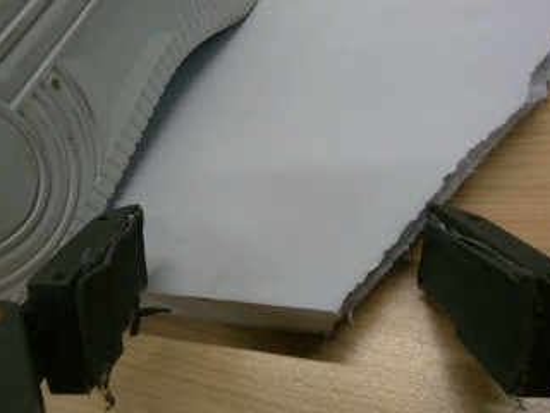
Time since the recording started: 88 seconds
**Question:** Of the spot at pixel [313, 382] and the point at [366, 129], which is a longer way from the camera?
**Answer:** the point at [366, 129]

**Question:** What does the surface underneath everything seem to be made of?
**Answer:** It seems to be made of light-coloured wood.

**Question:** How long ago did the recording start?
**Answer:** The recording started 88 seconds ago.

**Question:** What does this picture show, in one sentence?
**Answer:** It shows a white board with a ragged edge on a wooden surface, between two dark gripper fingers and beside a grey ridged object.

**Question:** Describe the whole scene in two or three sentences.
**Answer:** A flat white board with one rough, torn-looking edge lies on a light wooden surface. A pale grey object with ridges and curved grooves sits at the upper left. Two worn, dark gripper fingers reach in from the left and right sides.

